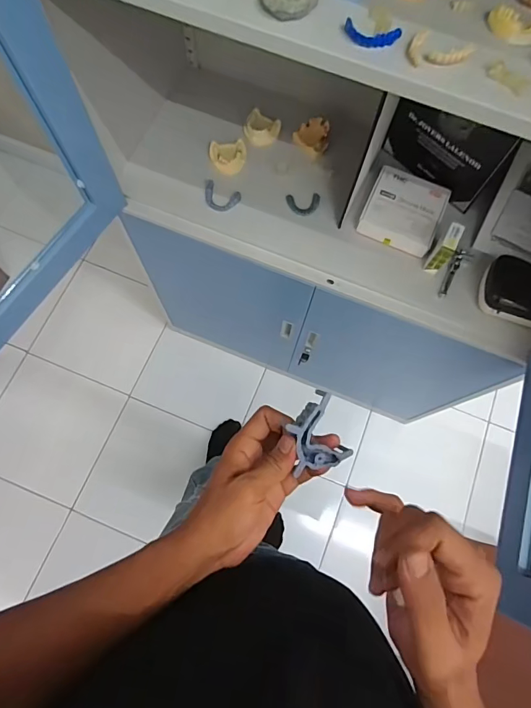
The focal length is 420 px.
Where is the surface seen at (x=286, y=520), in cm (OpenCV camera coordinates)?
(6.4, 51.6, 130.7)

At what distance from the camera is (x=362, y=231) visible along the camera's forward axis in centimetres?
80.2

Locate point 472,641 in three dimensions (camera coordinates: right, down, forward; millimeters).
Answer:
(131, 182, 268)

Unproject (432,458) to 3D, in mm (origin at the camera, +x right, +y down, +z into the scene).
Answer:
(605, 379, 1527)

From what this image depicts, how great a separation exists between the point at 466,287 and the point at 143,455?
3.759 ft

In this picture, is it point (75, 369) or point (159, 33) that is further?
point (75, 369)

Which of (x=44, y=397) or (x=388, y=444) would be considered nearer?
(x=44, y=397)

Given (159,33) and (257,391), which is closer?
(159,33)

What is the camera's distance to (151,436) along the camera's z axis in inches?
57.91

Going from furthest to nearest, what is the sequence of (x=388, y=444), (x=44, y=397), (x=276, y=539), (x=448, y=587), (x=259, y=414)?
(x=388, y=444) → (x=44, y=397) → (x=276, y=539) → (x=259, y=414) → (x=448, y=587)

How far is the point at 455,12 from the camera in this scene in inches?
17.36

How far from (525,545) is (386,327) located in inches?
33.73

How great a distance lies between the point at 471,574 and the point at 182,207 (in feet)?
2.50

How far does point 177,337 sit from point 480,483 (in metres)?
1.12

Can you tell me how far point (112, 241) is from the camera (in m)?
1.44

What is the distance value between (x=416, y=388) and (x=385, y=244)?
69.9 cm

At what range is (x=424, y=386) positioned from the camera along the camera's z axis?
1348mm

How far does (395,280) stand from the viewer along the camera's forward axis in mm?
807

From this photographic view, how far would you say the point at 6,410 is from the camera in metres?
1.41

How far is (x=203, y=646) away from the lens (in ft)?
1.41

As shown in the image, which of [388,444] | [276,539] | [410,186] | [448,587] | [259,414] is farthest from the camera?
[388,444]

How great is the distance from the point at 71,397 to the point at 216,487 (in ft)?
4.12

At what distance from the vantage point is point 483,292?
76.3 centimetres
